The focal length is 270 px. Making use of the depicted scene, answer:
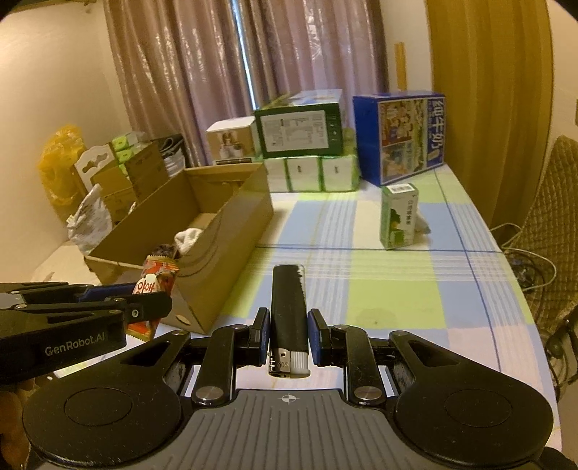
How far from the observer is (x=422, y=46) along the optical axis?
1.962ft

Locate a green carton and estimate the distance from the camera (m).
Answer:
(399, 217), 0.431 m

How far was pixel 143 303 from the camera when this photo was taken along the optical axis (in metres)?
0.160

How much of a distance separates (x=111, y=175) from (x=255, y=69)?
1.001 metres

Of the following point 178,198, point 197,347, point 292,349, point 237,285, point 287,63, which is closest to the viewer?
point 197,347

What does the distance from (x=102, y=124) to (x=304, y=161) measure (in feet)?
5.930

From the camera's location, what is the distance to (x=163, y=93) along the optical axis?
1.523 metres

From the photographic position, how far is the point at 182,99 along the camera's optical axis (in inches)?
58.58

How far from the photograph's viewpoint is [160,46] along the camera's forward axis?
127.2 cm

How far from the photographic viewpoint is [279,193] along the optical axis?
0.704 meters

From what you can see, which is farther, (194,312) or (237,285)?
(237,285)

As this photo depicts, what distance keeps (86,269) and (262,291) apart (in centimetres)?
113.4

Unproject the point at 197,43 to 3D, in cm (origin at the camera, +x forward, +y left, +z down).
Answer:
(126.6, 56.7, -130.4)

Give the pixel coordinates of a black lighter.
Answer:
(288,315)

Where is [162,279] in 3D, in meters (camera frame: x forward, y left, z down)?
(0.189, 0.095, 0.022)

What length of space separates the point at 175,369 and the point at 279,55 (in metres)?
1.679

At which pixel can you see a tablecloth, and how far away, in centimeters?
[390, 289], 40.3 centimeters

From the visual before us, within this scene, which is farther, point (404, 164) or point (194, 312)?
point (404, 164)

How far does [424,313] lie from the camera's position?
353mm

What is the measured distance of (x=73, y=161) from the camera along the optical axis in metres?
1.133
